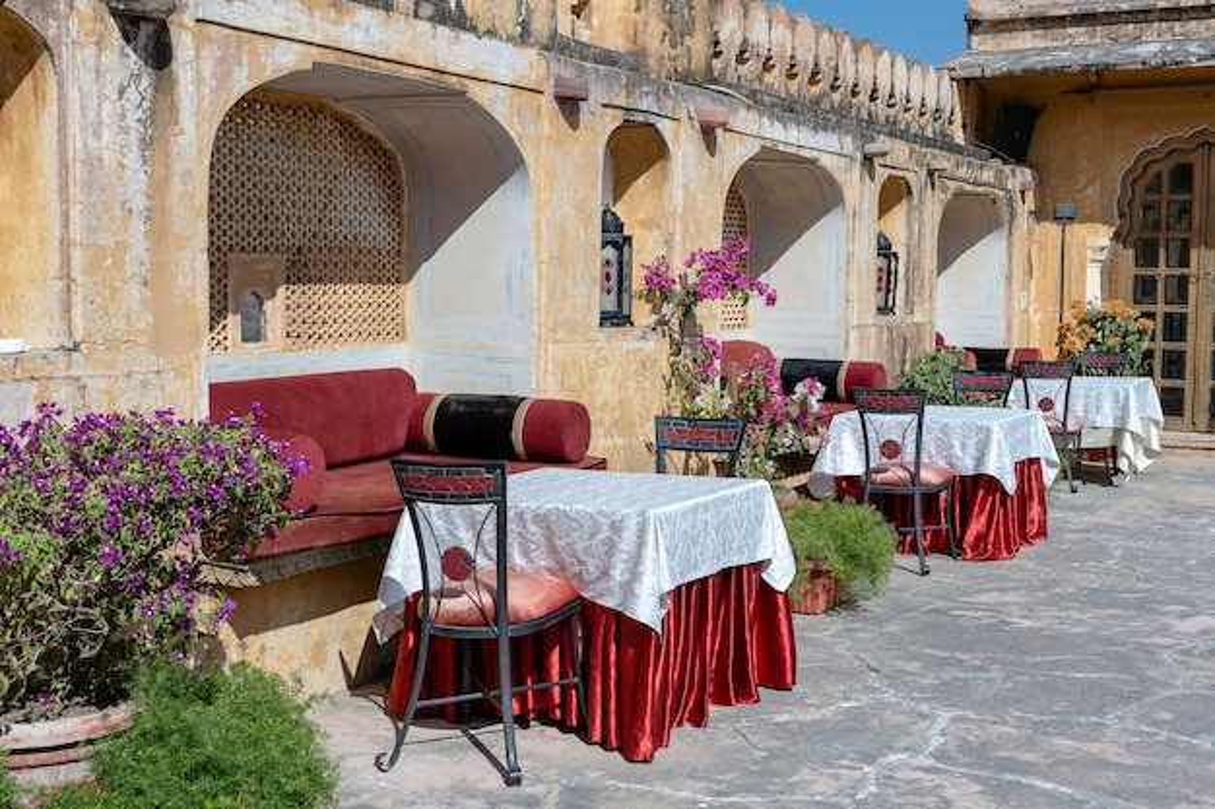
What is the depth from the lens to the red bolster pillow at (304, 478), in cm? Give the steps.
Edges: (283, 430), (305, 513)
Physical size across the view ~ 34.2 cm
Size in pixels = sqrt((305 - 283)**2 + (513 - 430)**2) = 86 px
Focal length ~ 1570 px
Depth = focal length * physical size / size in pixels = 1570 * 34.2 / 86 = 624.3 cm
